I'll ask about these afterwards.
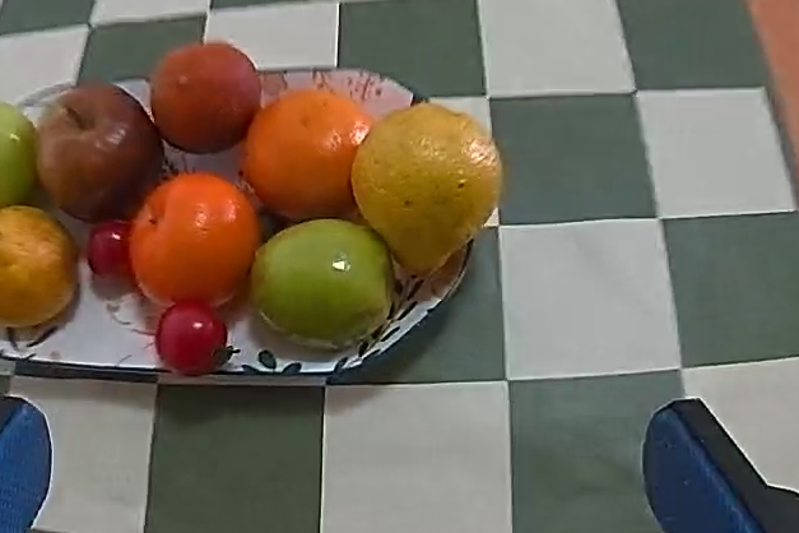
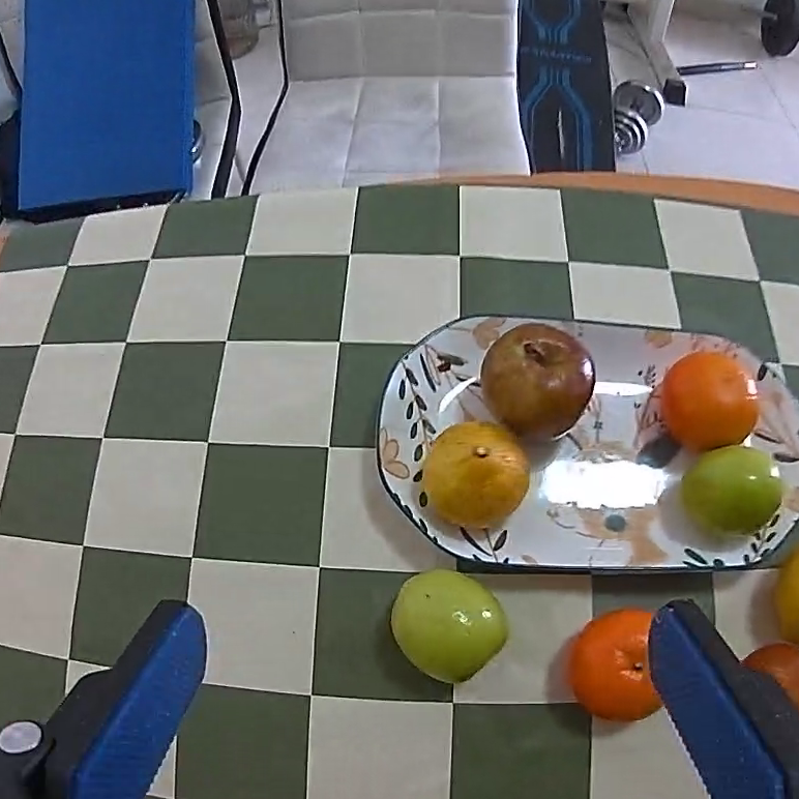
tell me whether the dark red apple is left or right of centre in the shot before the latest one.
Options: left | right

left

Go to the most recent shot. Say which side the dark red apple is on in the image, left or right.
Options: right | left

right

